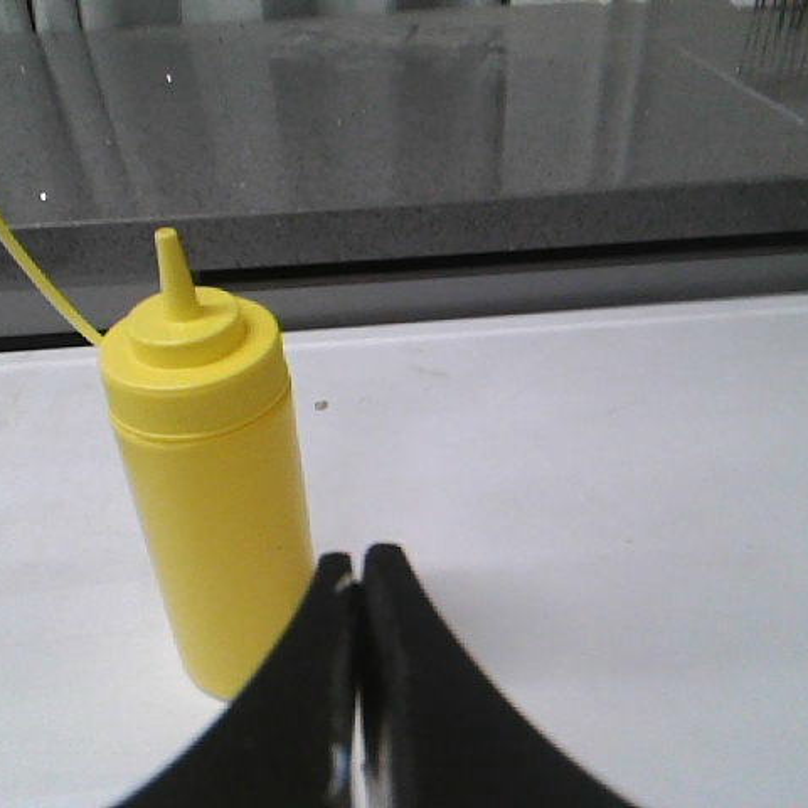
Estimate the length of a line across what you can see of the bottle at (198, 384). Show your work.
True size ≈ 6.1 cm
Edge pixels: (113, 427), (281, 343)
Apparent size = √((281 - 113)² + (427 - 343)²) = 188 px
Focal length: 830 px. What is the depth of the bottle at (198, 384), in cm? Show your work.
Distance from the camera = focal length × true size / apparent size = 830 × 6.1 / 188 = 26.9 cm
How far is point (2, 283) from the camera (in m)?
0.553
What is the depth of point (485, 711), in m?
0.074
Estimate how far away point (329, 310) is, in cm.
59.7
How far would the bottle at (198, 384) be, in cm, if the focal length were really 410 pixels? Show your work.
Distance from the camera = focal length × true size / apparent size = 410 × 6.1 / 188 = 13.3 cm
